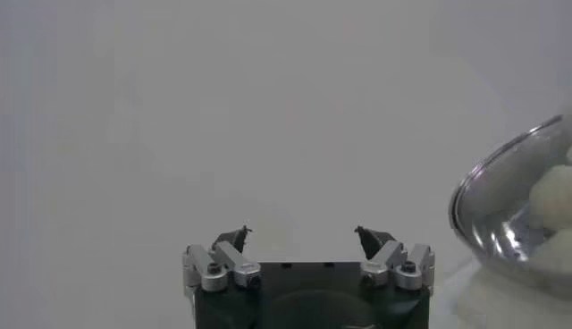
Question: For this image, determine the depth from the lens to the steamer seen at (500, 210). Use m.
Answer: approximately 0.326 metres

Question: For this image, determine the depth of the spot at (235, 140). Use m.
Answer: approximately 0.498 metres

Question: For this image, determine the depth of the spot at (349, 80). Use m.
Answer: approximately 0.494 metres

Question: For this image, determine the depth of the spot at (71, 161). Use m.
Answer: approximately 0.488 metres

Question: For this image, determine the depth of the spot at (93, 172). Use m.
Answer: approximately 0.493 metres

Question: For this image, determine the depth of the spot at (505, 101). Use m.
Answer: approximately 0.514 metres

